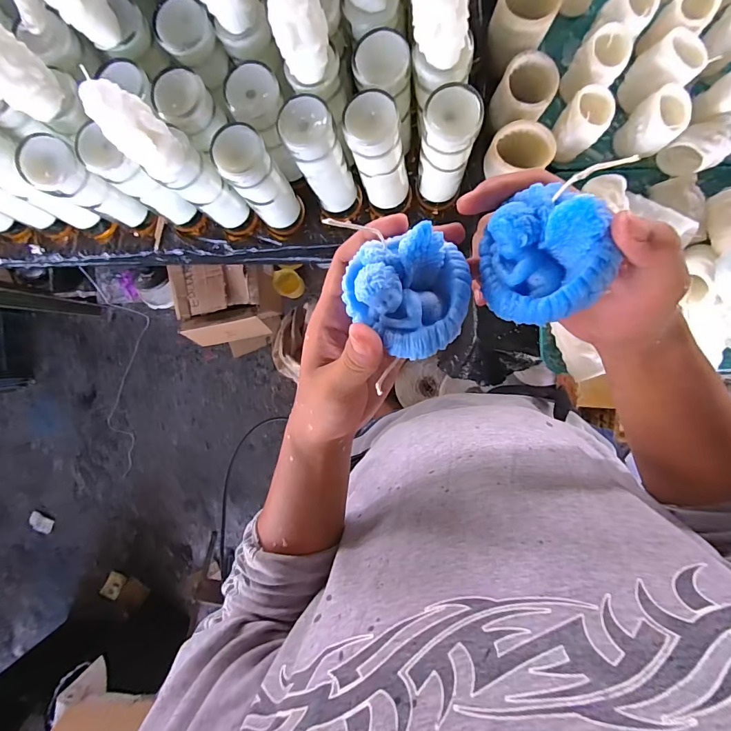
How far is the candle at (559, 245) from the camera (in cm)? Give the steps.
Edges: (479, 255), (622, 255)
Physical span ≈ 7.8 cm
Span in pixels = 622 - 479 = 143 px
Focal length ≈ 390 px
Distance = focal length * physical span / span in pixels = 390 * 7.8 / 143 = 21.3 cm
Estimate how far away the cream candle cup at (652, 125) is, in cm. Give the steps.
Edges: (615, 154), (689, 94)
Physical span ≈ 15.2 cm
Span in pixels = sqrt((689 - 615)^2 + (154 - 94)^2) = 95 px
Distance = focal length * physical span / span in pixels = 390 * 15.2 / 95 = 62.4 cm
